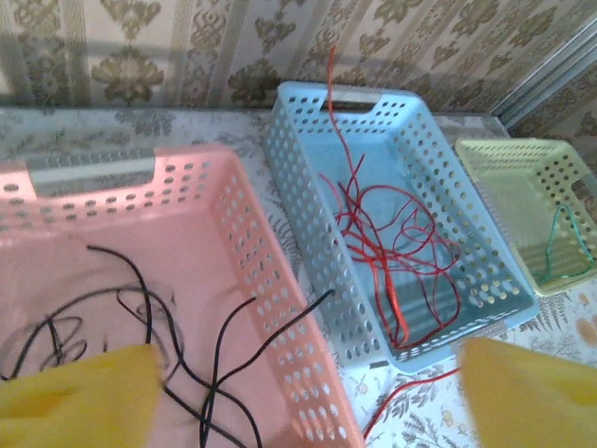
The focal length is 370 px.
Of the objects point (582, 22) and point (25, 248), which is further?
point (582, 22)

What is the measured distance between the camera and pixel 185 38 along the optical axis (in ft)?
1.20

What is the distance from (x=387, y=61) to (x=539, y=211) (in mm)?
360

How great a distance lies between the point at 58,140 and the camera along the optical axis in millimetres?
341

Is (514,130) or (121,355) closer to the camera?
(121,355)

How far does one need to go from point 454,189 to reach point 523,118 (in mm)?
433

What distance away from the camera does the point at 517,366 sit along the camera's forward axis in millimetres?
73

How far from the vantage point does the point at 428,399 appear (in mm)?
367

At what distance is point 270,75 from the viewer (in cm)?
45.0

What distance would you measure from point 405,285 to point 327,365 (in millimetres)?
199

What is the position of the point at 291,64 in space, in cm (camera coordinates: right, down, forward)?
(-0.8, -19.4, 44.7)

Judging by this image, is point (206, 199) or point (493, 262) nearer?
point (206, 199)

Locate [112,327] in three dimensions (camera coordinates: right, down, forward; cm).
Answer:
(-14.3, 8.0, 28.3)

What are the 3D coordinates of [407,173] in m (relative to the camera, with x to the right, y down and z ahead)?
(0.147, -0.068, 0.496)

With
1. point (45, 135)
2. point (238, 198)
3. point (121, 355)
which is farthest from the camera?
point (45, 135)

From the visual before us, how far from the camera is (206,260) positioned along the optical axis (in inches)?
13.30

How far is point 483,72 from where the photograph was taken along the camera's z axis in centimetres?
61.9

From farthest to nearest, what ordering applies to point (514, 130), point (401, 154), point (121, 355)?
1. point (514, 130)
2. point (401, 154)
3. point (121, 355)

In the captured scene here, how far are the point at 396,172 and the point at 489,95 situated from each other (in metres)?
0.35

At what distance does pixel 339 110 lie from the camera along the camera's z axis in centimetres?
45.2

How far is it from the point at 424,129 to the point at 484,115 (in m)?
0.37

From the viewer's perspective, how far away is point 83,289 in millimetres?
287

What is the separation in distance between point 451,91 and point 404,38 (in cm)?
20.4
